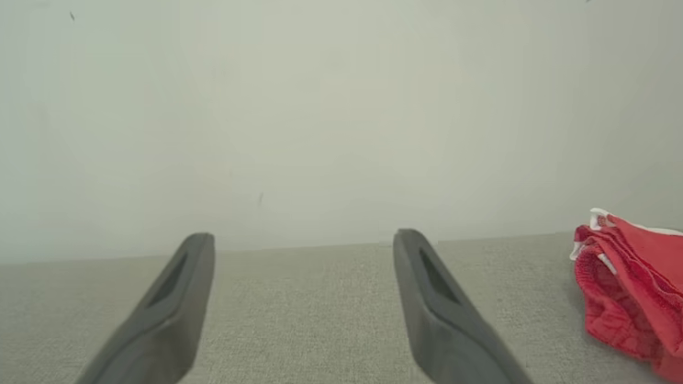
Now determine: the spot at (536, 174) or the spot at (21, 265), which is farther from the camera?
A) the spot at (536, 174)
B) the spot at (21, 265)
Answer: A)
Tell me if the spot at (132, 45) is beyond 300 millimetres from the camera.
A) No
B) Yes
Answer: B)
Distance of the spot at (63, 278) from the lens?
A) 100 millimetres
B) 424 millimetres
C) 206 millimetres
Answer: B)
How far away does the spot at (661, 320) sit from the point where this was shot?
A) 244 millimetres
B) 484 millimetres
Answer: A)
Please tell me the depth of the spot at (412, 311) as seen from the camera.
A) 174 millimetres
B) 48 millimetres
C) 92 millimetres
Answer: C)
The spot at (135, 135) — depth?
A) 68 millimetres
B) 285 millimetres
C) 139 millimetres
D) 582 millimetres
Answer: D)
